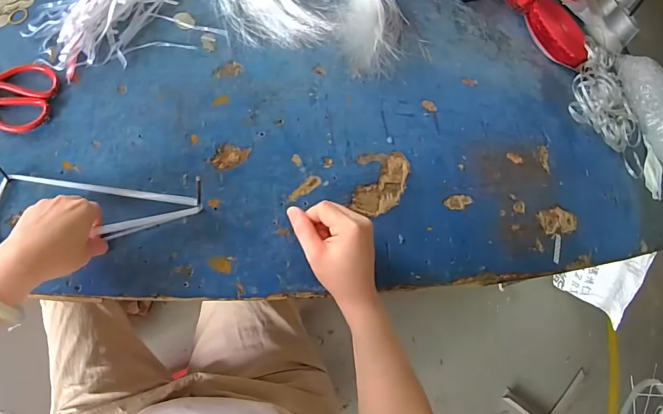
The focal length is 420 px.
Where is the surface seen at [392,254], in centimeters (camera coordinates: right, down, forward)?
(7.2, 5.5, 48.5)

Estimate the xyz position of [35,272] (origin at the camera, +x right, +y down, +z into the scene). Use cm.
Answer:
(-21.6, 5.3, 25.5)

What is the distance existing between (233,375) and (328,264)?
0.785 feet

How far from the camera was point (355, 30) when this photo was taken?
55.3 centimetres

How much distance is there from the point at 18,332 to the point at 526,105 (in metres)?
1.244

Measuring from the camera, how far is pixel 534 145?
0.630 m

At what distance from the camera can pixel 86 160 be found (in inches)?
15.48

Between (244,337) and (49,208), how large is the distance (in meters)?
0.338

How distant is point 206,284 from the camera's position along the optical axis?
1.319 ft

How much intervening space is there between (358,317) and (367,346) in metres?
0.032

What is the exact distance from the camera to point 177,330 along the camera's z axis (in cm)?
91.8

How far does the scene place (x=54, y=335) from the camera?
498 mm

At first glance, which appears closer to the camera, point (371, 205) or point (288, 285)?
point (288, 285)

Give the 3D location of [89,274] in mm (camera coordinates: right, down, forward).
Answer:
(-236, 71, 365)

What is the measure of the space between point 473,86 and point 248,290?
0.461m

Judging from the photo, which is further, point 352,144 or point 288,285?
point 352,144

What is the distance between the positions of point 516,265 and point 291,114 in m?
0.365

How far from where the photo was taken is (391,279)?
1.565 ft

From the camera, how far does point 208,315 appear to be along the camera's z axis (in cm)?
59.0

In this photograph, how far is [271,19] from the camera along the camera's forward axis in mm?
516
